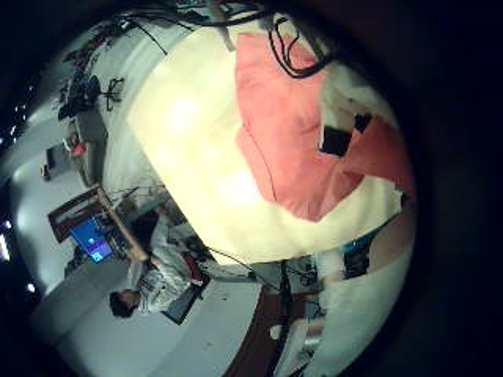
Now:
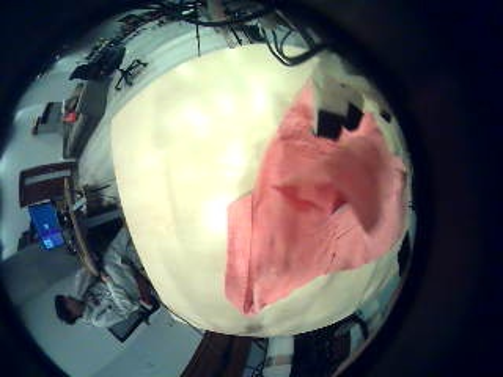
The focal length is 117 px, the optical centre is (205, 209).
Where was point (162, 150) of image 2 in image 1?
[171, 112]
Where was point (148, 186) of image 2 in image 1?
[170, 138]
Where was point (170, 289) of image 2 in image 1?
[207, 219]
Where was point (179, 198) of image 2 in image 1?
[191, 132]
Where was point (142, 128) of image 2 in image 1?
[154, 109]
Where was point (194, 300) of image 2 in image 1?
[228, 219]
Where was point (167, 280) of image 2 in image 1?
[202, 209]
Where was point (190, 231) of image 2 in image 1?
[205, 149]
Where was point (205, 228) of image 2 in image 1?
[212, 141]
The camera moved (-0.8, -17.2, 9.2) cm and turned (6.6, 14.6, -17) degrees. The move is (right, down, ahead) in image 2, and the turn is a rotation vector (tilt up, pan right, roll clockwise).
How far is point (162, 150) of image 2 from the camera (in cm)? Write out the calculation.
Match in image 1: (171, 112)
Lens distortion: too large to triangulate
Depth ≈ 19.6 cm
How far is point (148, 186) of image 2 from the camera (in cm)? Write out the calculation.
Match in image 1: (170, 138)
Lens distortion: too large to triangulate
Depth ≈ 22.9 cm
